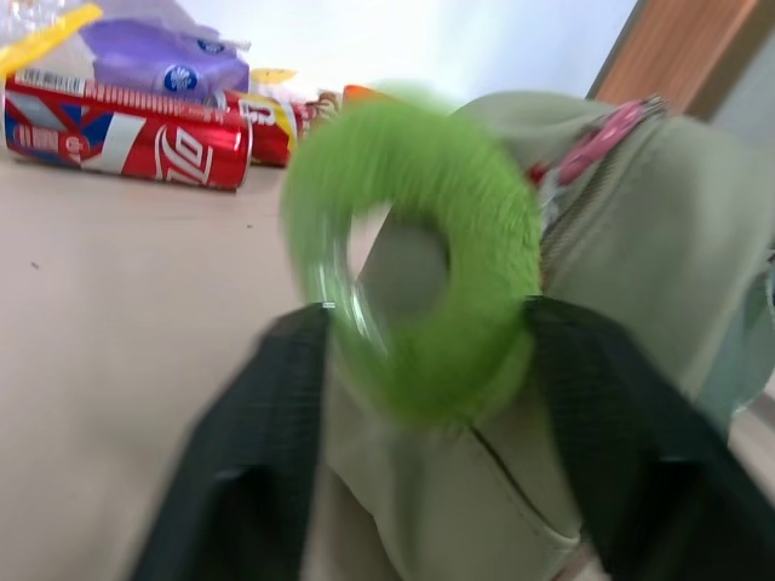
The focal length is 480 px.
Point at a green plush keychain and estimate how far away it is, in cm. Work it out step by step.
Pixel: (451, 366)
Edges: (411, 105), (411, 421)
Size in pixels = 421 - 105 = 316 px
True size: about 7.3 cm
Distance from the camera = focal length * true size / size in pixels = 480 * 7.3 / 316 = 11.1 cm
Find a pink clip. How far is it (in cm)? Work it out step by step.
Pixel: (601, 139)
Edges: (558, 177), (642, 104)
Size in pixels = sqrt((642 - 558)^2 + (177 - 104)^2) = 111 px
True size: about 2.4 cm
Distance from the camera = focal length * true size / size in pixels = 480 * 2.4 / 111 = 10.4 cm
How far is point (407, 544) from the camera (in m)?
0.14
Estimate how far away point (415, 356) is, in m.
0.11
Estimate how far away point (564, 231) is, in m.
0.11
